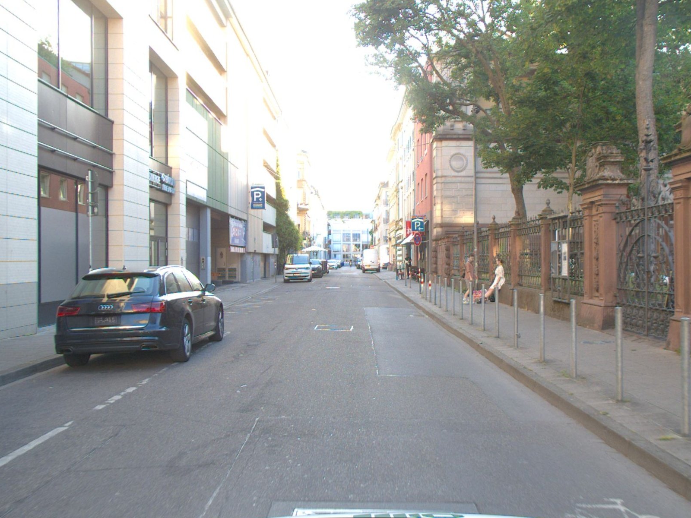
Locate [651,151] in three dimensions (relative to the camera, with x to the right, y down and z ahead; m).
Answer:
(5.33, -1.78, 11.92)

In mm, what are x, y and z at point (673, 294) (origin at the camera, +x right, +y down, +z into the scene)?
(5246, 537, 10952)

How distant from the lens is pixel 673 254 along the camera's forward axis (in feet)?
36.0

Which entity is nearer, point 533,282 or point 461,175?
point 533,282

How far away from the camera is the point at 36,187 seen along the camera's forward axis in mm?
15055

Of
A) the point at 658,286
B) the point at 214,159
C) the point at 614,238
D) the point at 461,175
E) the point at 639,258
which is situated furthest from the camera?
the point at 461,175

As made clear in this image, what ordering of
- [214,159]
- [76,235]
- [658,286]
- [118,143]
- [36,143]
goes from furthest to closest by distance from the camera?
[214,159] > [118,143] > [76,235] > [36,143] > [658,286]

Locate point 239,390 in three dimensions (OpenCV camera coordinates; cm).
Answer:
(-127, 150, 836)

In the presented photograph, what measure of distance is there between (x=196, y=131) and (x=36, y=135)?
16.6m

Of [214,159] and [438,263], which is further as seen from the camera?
[438,263]

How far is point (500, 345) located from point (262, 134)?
43.7 metres

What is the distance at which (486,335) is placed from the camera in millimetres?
13880

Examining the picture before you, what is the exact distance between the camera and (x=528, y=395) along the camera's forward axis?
821 centimetres

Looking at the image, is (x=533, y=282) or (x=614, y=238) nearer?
(x=614, y=238)

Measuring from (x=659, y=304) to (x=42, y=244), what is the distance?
13157 mm

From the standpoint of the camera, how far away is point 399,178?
227ft

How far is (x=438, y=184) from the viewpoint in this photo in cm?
4027

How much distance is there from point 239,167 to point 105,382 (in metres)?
34.7

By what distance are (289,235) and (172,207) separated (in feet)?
125

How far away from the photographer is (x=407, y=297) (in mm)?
30547

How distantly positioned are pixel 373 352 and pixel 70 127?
10460 millimetres

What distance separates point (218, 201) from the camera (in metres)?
36.6

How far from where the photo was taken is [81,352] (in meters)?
10.1
